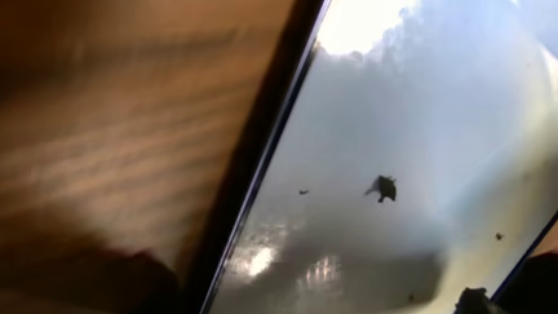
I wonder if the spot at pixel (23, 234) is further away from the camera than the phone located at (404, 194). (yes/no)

No.

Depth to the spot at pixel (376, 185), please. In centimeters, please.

~9.5 centimeters.

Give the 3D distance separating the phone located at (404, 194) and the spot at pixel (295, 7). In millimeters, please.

~53 millimeters.

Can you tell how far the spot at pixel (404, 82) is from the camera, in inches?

~3.3 inches.

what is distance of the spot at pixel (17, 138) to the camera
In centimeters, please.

~6.3 centimeters.

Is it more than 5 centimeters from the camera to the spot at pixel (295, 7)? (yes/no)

Yes.

